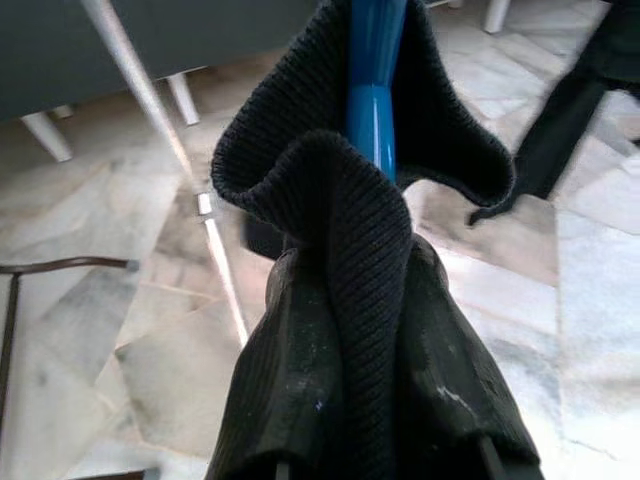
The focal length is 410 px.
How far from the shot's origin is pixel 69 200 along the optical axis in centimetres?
108.9

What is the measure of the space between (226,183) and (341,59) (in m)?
0.03

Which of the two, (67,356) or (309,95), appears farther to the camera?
(67,356)

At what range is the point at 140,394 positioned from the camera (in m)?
0.77

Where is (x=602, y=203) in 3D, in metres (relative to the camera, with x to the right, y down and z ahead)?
(0.663, -0.095, 0.966)

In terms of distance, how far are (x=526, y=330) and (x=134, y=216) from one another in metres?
0.95

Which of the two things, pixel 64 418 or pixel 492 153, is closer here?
pixel 492 153

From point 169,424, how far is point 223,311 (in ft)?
0.77

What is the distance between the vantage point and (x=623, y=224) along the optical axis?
928 mm

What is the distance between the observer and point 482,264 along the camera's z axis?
890mm

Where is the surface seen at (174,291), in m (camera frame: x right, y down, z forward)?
(-0.341, 0.110, 0.899)

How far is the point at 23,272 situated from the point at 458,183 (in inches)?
38.70

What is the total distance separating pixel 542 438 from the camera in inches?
26.99

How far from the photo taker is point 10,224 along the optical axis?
41.44 inches

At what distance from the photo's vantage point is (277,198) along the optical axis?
0.07 meters

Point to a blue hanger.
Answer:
(376, 90)

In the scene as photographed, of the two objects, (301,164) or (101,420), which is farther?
(101,420)

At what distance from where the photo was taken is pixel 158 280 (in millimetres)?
917
